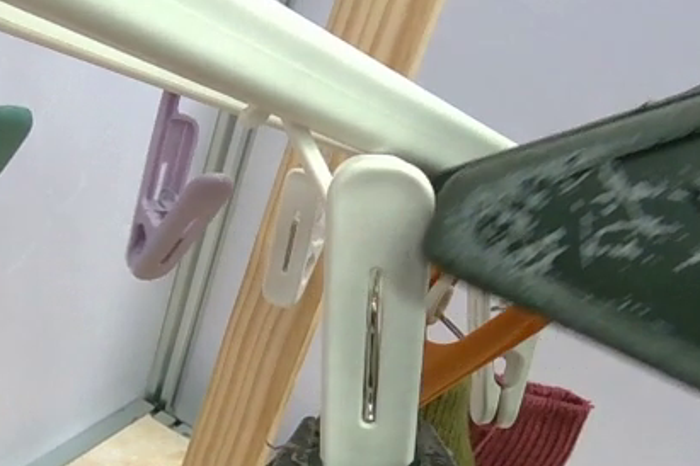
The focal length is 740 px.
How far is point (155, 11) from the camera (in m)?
0.083
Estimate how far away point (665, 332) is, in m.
0.097
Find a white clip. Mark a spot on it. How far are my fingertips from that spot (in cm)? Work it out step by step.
Where the fingertips would meet: at (368, 436), depth: about 14.9 cm
White clip: at (384, 199), depth: about 9.8 cm
Forward = object depth - fingertip depth = 9.8 - 14.9 = -5.1 cm
Right of the fingertips: about 0.2 cm
Down from the fingertips: about -3.8 cm
Distance = sqrt(forward^2 + right^2 + down^2) = sqrt((-5.1)^2 + 0.2^2 + (-3.8)^2) = 6.4 cm
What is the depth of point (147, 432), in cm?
76.9
